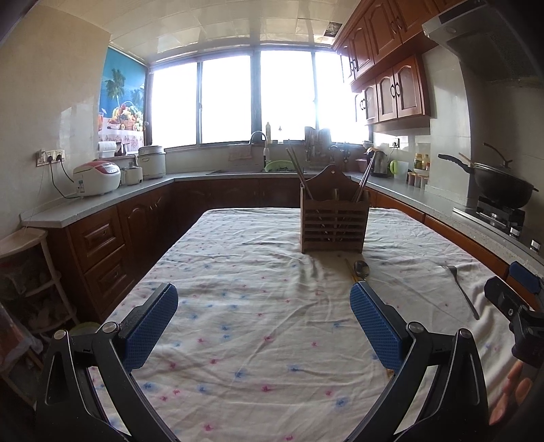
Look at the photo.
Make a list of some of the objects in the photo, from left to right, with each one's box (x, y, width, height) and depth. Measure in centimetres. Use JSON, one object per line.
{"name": "white rice cooker", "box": [73, 160, 48, 37], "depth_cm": 94.5}
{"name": "white rice cooker", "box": [138, 146, 28, 34], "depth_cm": 159.4}
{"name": "wooden utensil holder", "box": [300, 166, 70, 87], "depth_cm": 42.4}
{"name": "metal spoon", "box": [353, 260, 17, 19], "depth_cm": 34.9}
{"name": "electric kettle", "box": [367, 150, 22, 27], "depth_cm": 152.4}
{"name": "spice jar", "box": [414, 153, 9, 16], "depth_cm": 120.3}

